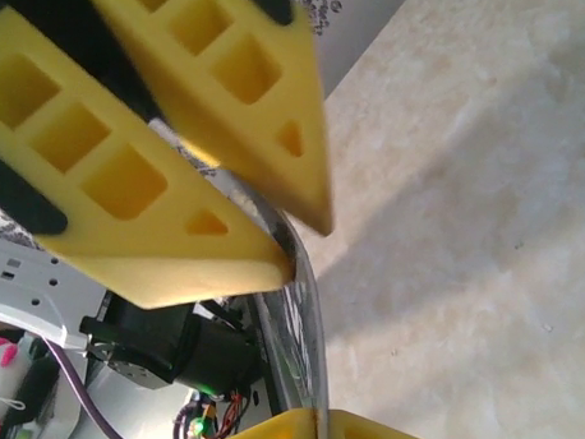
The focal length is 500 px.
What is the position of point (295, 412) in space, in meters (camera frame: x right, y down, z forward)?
(0.001, 0.034, 0.087)

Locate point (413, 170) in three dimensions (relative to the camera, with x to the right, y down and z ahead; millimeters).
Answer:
(101, -41, 418)

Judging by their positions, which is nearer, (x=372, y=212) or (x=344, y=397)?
(x=344, y=397)

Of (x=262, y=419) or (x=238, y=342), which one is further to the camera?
(x=238, y=342)

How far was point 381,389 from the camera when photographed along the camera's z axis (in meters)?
0.326

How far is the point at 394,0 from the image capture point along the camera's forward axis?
2.088 feet

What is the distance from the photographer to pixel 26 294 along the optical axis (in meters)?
0.365

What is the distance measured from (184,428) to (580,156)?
42.1 centimetres

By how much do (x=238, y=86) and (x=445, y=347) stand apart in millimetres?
254

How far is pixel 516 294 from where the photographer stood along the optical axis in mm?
281

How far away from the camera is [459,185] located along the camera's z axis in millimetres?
365

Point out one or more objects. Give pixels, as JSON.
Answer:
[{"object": "card", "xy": [303, 305]}]

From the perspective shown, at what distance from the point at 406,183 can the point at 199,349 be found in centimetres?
22.3

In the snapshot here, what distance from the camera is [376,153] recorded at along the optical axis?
0.476m

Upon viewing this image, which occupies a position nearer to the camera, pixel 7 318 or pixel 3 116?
pixel 3 116

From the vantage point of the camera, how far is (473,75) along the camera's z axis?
1.367ft

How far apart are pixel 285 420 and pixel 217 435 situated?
387 mm

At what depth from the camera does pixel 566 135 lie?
1.014 feet
